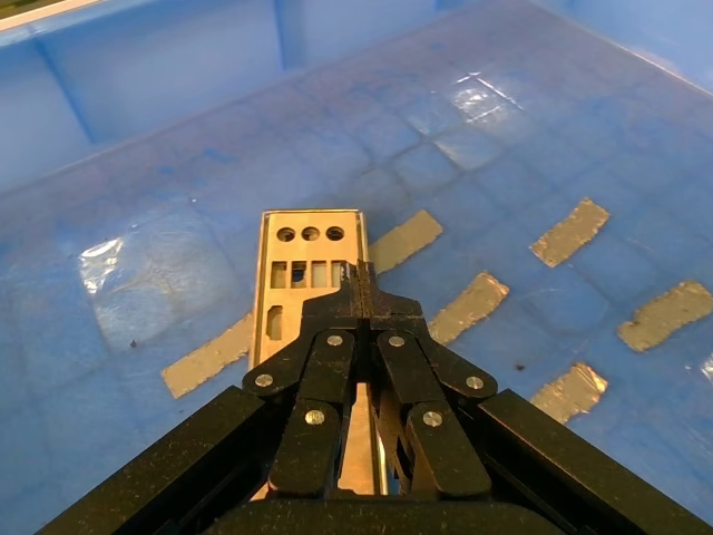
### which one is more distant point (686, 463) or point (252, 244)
point (252, 244)

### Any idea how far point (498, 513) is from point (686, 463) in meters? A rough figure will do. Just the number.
0.14

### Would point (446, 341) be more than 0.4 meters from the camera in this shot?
no

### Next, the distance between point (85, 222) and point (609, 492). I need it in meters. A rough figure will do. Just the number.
0.25

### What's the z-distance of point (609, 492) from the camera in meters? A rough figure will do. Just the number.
0.08

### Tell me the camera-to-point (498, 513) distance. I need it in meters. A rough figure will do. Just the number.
0.07

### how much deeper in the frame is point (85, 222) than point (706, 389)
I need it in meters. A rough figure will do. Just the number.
0.05

